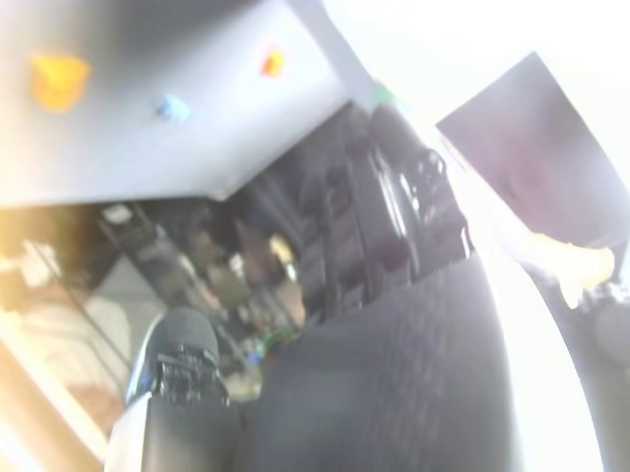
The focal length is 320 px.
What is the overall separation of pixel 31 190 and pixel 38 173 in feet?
0.102

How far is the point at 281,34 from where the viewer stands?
0.372 metres

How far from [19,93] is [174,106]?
145 millimetres

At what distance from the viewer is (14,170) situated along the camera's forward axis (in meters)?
0.297

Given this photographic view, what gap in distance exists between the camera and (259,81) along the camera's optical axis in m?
0.436

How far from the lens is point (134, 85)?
29.9cm

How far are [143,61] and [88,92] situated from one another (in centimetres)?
5.4

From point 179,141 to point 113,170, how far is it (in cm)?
9.0

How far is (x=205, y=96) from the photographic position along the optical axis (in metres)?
0.387

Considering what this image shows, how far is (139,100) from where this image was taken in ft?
1.057

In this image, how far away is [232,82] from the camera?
1.296 feet

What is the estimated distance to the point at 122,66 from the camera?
27.1 centimetres

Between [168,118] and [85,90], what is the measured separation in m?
0.114

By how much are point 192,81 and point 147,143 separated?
0.108 meters

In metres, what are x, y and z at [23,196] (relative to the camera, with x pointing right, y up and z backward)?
(-0.336, 0.059, -0.338)

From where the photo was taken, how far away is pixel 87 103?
28.3cm

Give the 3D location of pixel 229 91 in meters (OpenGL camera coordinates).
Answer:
(-0.136, 0.202, -0.411)

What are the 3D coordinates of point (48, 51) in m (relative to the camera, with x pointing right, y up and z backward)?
(-0.200, 0.139, -0.217)
